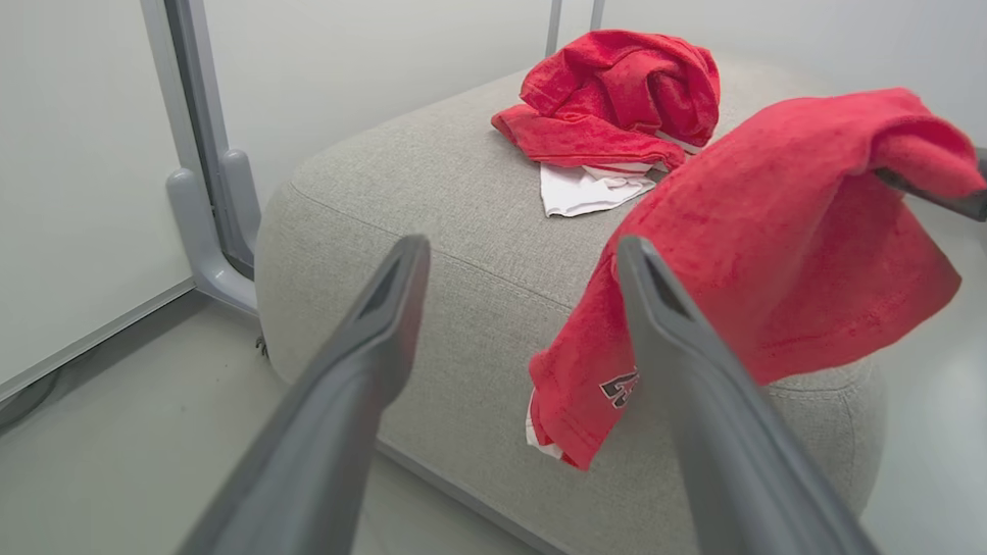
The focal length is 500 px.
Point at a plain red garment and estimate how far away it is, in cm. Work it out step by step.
Position in the image: (623, 89)
Edges: (520, 96), (717, 102)
Apparent size = √((717 − 520)² + (102 − 96)²) = 197 px
Actual size ≈ 17.2 cm
Distance = focal length × actual size ÷ apparent size = 500 × 17.2 ÷ 197 = 43.7 cm
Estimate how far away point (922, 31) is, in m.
1.047
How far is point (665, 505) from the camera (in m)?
0.333
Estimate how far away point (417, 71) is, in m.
1.040
